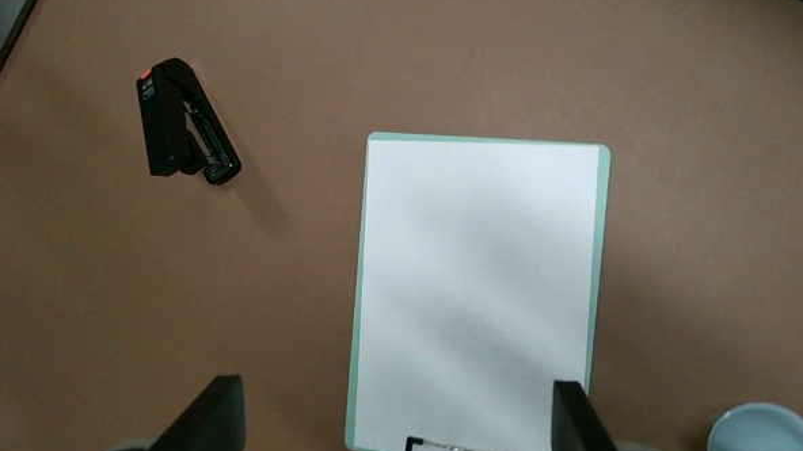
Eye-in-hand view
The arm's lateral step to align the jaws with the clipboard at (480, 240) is five centimetres right.
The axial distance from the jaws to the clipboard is thirty-one centimetres.
